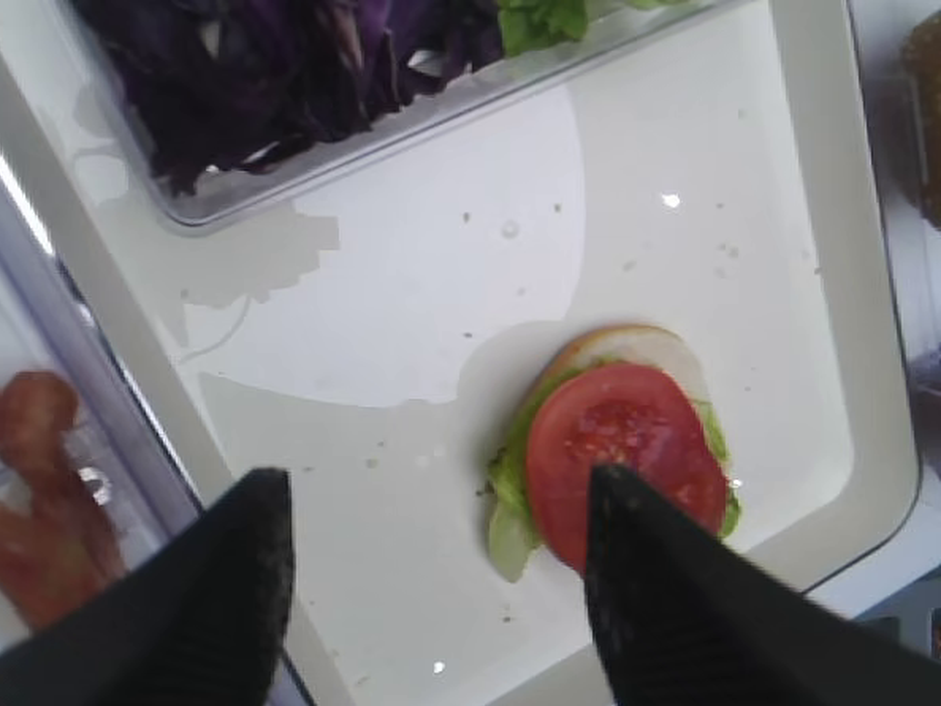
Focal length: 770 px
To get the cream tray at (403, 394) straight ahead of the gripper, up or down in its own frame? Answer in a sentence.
Move down.
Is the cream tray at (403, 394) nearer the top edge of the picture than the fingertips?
Yes.
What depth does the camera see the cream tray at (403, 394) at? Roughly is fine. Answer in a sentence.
Its depth is about 26 cm.
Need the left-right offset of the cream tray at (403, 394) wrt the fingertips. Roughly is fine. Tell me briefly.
1 cm to the left, more or less.
